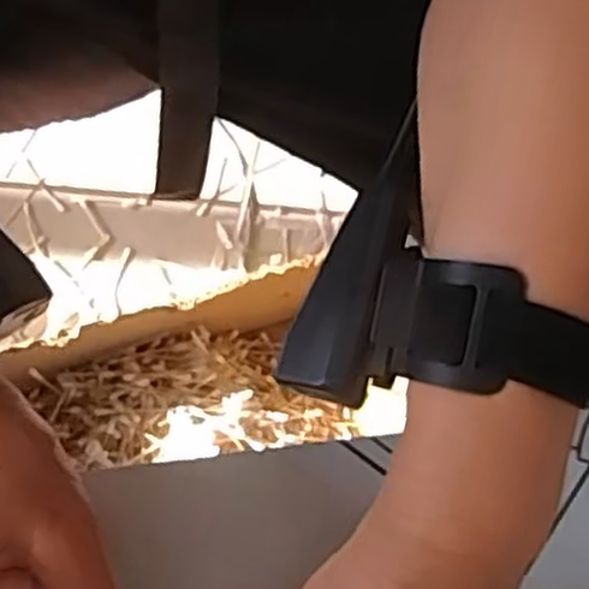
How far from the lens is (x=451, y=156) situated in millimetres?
272

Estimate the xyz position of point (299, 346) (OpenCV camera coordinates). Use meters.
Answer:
(0.001, 0.018, 0.296)

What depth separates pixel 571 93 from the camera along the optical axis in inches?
9.88

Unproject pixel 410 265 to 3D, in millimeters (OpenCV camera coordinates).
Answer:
(35, -8, 286)

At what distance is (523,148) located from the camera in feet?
0.83

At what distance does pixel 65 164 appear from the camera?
0.86 m

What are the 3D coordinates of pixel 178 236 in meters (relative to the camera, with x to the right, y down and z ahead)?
(-0.114, -0.055, 0.855)

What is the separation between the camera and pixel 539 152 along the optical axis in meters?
0.25

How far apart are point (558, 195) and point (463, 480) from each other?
8.1cm

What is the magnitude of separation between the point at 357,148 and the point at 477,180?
17.2cm

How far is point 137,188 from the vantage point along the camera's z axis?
0.90 m

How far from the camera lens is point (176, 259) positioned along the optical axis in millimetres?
847

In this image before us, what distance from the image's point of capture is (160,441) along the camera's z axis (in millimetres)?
702

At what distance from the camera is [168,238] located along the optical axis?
0.85 metres

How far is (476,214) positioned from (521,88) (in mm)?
34
